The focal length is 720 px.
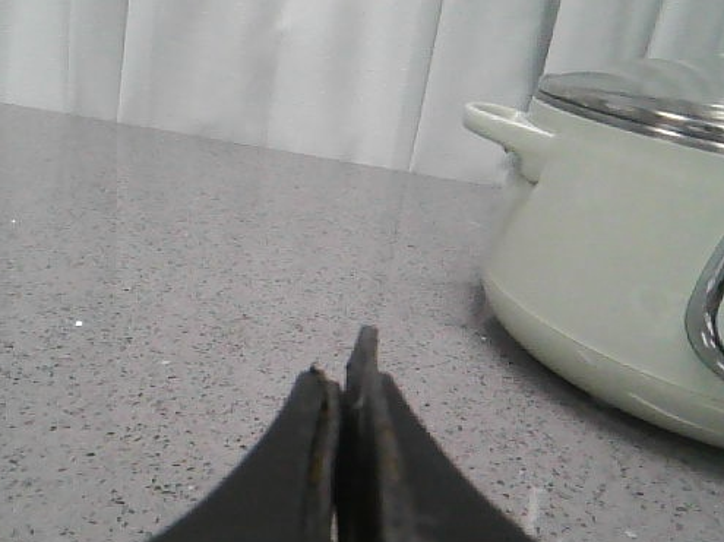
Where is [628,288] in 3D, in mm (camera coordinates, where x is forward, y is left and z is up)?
(307, -113, -7)

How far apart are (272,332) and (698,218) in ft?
0.657

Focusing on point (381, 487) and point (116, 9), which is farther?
point (116, 9)

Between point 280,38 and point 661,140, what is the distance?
52.2 cm

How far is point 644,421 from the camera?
0.341m

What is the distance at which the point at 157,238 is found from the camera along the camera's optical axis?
0.460 m

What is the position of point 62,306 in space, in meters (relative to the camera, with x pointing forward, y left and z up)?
(0.352, 0.147, -0.017)

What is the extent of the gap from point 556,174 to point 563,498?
14.5 cm

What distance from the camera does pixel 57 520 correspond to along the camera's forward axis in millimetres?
220

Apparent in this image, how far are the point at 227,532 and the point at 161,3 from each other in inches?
28.91

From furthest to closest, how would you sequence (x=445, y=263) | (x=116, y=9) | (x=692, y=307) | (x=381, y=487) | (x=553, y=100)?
(x=116, y=9) > (x=445, y=263) > (x=553, y=100) > (x=692, y=307) > (x=381, y=487)

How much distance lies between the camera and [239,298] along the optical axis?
1.293ft

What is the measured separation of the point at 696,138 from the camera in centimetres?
28.4

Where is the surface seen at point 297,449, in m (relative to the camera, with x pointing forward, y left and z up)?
(0.092, 0.008, -0.023)

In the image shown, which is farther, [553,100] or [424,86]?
[424,86]

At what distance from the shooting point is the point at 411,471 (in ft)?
0.282

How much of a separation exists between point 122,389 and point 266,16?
530 millimetres

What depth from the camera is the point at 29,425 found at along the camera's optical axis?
0.855 ft

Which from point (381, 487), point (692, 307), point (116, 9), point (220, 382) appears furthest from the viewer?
point (116, 9)

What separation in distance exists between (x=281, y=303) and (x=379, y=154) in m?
0.414

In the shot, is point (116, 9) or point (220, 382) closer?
point (220, 382)

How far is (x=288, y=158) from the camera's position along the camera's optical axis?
2.440ft

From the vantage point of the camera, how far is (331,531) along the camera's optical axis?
0.088 meters
